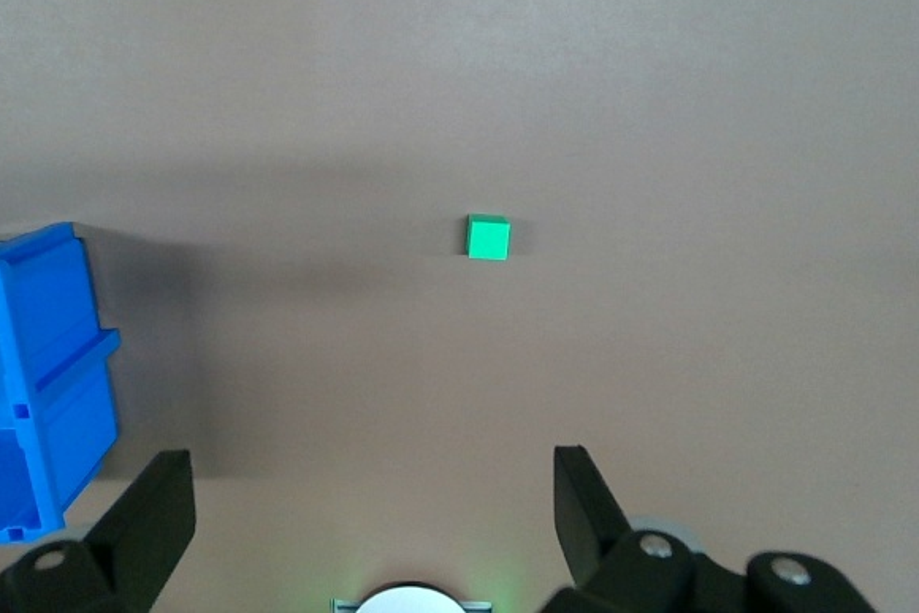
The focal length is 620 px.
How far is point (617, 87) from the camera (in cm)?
55.6
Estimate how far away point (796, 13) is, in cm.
53.6
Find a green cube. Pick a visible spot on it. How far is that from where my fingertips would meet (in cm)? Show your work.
Where the fingertips would meet: at (375, 458), depth ≈ 16.4 cm
Green cube: at (490, 238), depth ≈ 56.4 cm
Forward = object depth - fingertip depth = 56.4 - 16.4 = 40.0 cm
Right of the fingertips ≈ 7.9 cm
Down from the fingertips ≈ -5.7 cm
Straight-line distance = √(forward² + right² + down²) = √(40.0² + 7.9² + (-5.7)²) = 41.2 cm
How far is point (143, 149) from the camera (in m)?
0.584
